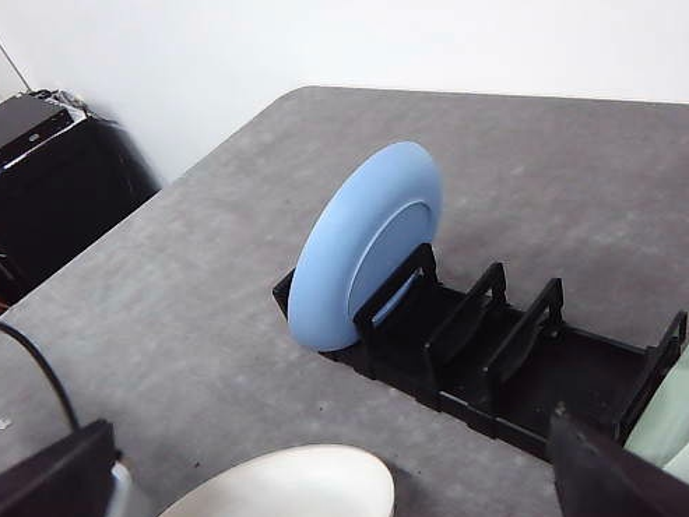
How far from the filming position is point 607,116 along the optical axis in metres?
0.766

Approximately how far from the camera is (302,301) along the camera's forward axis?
1.581ft

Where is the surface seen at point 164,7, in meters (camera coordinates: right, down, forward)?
(-0.355, -0.493, 1.268)

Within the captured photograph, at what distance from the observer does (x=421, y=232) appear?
0.557m

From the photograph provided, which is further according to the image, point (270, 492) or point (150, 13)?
point (150, 13)

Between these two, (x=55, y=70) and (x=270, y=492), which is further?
(x=55, y=70)

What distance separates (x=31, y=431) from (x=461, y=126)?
0.640 m

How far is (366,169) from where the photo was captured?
0.477 meters

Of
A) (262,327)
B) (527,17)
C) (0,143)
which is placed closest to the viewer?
(262,327)

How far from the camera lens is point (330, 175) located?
87.7cm

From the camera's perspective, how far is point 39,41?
1766 millimetres

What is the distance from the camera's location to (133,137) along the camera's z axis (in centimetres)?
178.7

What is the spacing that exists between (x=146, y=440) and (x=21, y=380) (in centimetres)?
23.9

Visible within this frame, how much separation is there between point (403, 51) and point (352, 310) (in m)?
0.564

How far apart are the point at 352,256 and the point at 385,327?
11.9cm

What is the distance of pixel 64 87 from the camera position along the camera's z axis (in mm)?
1870

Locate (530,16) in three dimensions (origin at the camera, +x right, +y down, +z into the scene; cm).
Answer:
(22.5, -29.4, 79.0)

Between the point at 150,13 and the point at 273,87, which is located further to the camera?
the point at 150,13

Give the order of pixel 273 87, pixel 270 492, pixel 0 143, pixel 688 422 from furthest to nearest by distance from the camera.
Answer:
1. pixel 0 143
2. pixel 273 87
3. pixel 270 492
4. pixel 688 422

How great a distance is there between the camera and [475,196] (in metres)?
0.731

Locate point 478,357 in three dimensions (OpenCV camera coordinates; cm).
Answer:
(11.4, 8.4, 53.6)

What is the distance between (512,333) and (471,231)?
23.2cm

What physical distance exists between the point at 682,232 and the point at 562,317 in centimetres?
14.3
